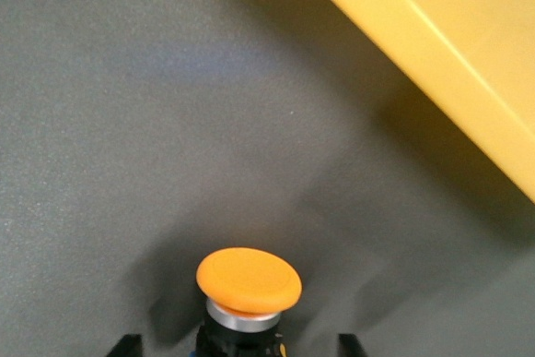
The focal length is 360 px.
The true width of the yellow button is 4.0 cm.
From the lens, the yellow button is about 13.1 cm away.
